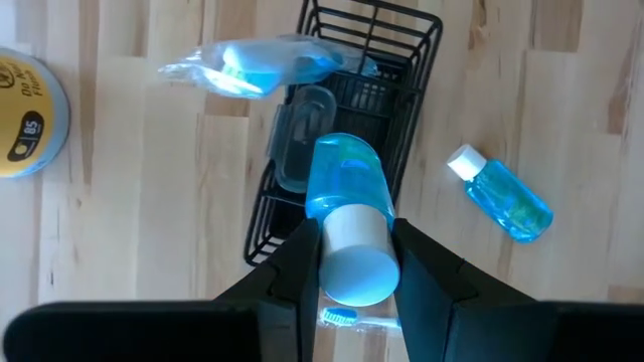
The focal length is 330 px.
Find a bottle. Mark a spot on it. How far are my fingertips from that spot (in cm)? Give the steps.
Where the fingertips would meet: at (354, 240), depth ≈ 11.0 cm
Bottle: at (519, 211), depth ≈ 25.1 cm
Forward = object depth - fingertip depth = 25.1 - 11.0 = 14.1 cm
Right of the fingertips ≈ 14.1 cm
Down from the fingertips ≈ 0.3 cm
Straight-line distance = √(forward² + right² + down²) = √(14.1² + 14.1² + 0.3²) = 19.9 cm
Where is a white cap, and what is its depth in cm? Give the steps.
Position in the image: (466, 161)
Edges: (456, 151), (478, 173)
Size in the image = √((478 - 456)² + (173 - 151)²) = 31 px
Physical size ≈ 2.4 cm
Depth = focal length × physical size / size in the image = 330 × 2.4 / 31 = 25.5 cm
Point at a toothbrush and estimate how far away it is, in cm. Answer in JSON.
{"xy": [343, 317], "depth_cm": 27.0}
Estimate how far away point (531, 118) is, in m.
0.268
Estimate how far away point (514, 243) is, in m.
0.273
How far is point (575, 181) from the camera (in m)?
0.269
